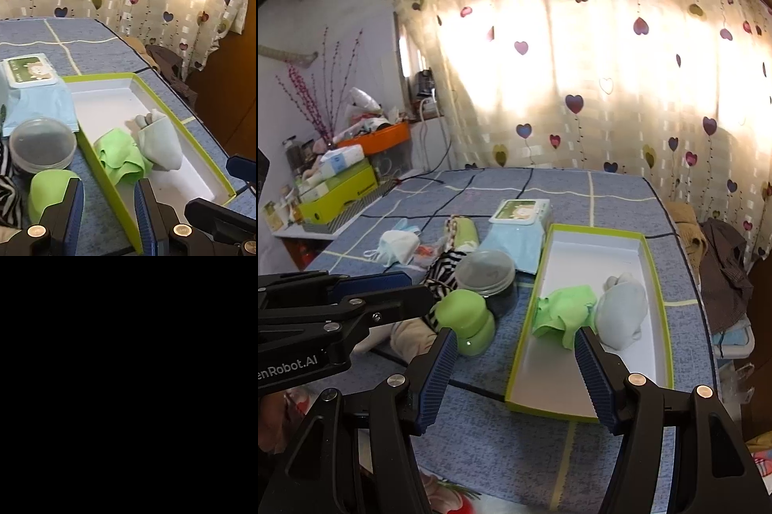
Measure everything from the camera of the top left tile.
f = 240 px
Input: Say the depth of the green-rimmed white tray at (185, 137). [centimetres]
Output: Looks like 34.7 cm.
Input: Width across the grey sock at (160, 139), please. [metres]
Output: I'd estimate 0.055 m.
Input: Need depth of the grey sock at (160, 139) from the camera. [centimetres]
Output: Close to 30.6 cm.
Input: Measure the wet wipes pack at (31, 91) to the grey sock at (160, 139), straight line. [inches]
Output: I get 6.9 in.
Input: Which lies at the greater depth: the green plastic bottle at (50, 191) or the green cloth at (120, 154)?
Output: The green cloth is more distant.
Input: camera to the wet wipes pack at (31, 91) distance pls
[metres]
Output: Around 0.274 m.
